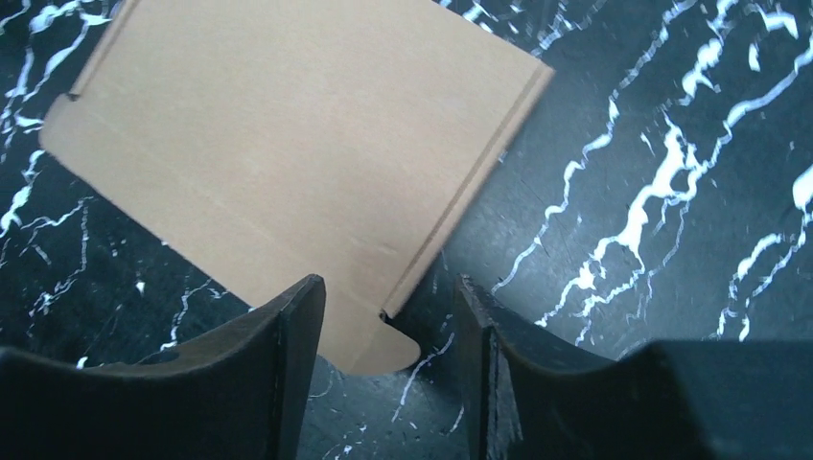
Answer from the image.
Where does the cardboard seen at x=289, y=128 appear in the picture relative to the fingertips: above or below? In the picture, the cardboard seen at x=289, y=128 is above the fingertips.
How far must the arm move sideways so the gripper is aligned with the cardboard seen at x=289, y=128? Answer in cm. 4.6 cm left, more or less.
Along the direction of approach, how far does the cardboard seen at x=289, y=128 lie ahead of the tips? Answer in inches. About 3.1 in along the axis.
